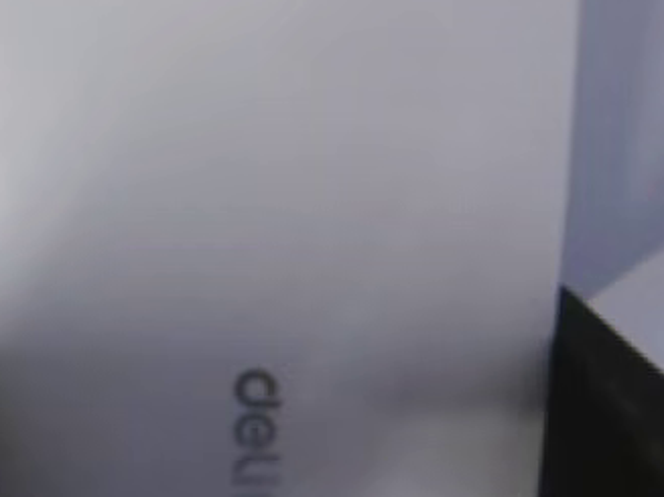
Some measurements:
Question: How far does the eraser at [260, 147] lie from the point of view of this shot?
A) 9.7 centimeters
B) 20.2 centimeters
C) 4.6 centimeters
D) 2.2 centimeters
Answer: A)

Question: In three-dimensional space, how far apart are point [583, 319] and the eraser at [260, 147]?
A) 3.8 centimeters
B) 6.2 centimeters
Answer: A)

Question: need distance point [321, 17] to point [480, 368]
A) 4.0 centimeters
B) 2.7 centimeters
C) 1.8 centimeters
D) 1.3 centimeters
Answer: A)

